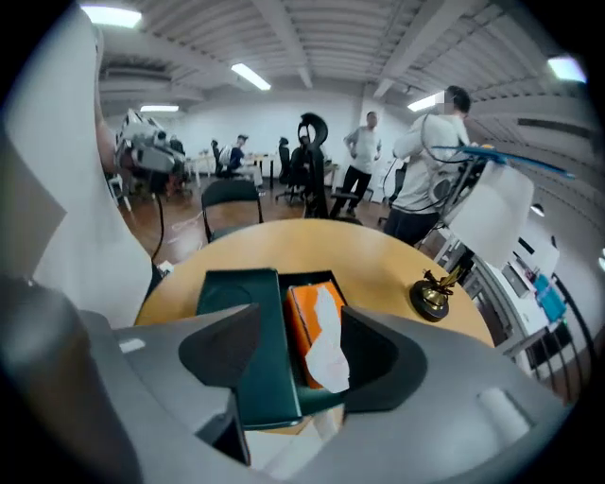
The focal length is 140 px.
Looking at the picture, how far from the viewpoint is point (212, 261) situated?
379mm

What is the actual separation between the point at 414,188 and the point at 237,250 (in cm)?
94.5

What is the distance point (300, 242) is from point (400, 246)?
42.8 centimetres

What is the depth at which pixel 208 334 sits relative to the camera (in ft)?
0.149

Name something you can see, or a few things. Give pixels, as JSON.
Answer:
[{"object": "tissue", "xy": [328, 353]}]

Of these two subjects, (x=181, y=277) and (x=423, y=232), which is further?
(x=423, y=232)

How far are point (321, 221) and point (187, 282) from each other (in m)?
0.546

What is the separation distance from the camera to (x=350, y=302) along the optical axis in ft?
1.049

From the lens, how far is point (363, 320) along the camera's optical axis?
0.203 ft

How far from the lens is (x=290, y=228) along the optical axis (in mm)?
568

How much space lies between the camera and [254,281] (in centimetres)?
28.2

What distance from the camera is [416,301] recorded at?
1.006ft

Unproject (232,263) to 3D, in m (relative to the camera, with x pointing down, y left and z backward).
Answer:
(0.066, 0.203, -0.383)

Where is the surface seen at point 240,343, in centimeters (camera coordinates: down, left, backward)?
(5.9, 3.5, -6.7)

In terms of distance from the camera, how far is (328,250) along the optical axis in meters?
0.480

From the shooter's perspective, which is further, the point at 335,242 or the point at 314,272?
the point at 335,242

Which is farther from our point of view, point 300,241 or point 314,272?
point 300,241

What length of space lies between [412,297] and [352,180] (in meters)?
2.188
